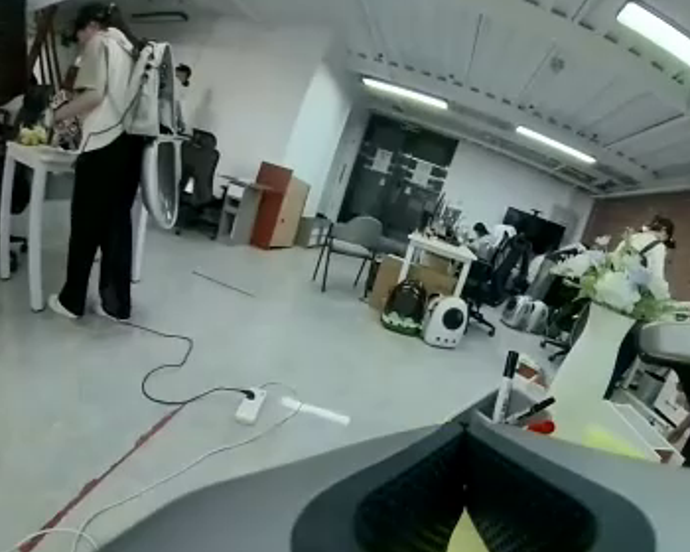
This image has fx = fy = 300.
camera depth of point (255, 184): 3.37 m
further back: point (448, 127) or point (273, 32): point (448, 127)
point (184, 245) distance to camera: 3.04 m
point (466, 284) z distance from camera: 2.65 m
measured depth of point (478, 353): 2.18 m
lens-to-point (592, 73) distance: 1.83 m
